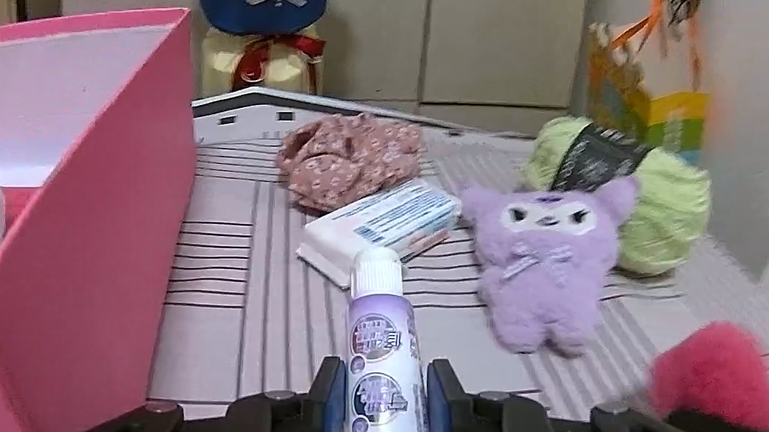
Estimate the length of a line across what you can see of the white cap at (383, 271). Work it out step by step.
Actual size ≈ 1.6 cm
Edges: (351, 273), (401, 271)
Size in the image = √((401 - 351)² + (273 - 271)²) = 50 px
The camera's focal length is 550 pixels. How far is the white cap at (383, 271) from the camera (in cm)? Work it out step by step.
Depth = focal length · actual size / size in the image = 550 · 1.6 / 50 = 17.6 cm
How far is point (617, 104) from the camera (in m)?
0.779
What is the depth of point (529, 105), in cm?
114.1
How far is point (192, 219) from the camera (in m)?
0.314
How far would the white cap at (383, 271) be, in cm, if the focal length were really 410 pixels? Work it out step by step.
Depth = focal length · actual size / size in the image = 410 · 1.6 / 50 = 13.1 cm
